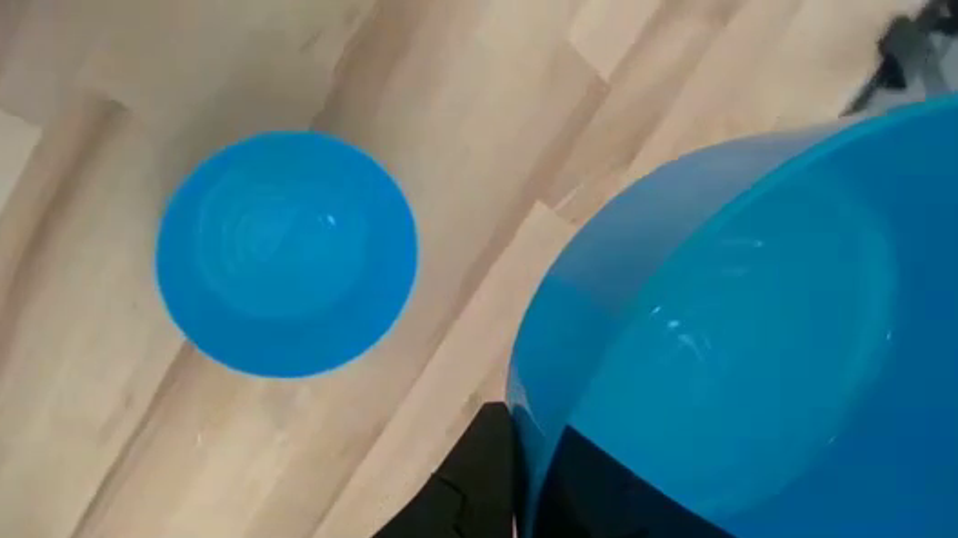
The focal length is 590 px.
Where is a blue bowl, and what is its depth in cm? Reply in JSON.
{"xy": [288, 226], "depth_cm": 30.3}
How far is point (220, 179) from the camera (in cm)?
27.3
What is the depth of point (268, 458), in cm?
36.3
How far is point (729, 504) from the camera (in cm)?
15.0
